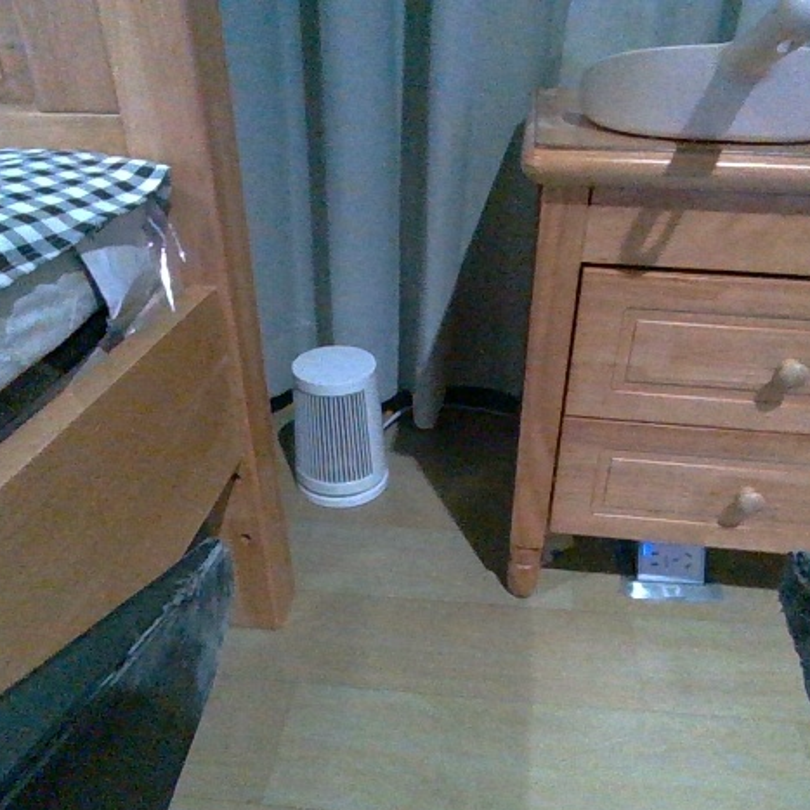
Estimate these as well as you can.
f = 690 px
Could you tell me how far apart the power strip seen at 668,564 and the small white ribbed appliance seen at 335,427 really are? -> 450 mm.
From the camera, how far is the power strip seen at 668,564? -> 815 mm.
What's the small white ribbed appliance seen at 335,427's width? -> 122 mm.
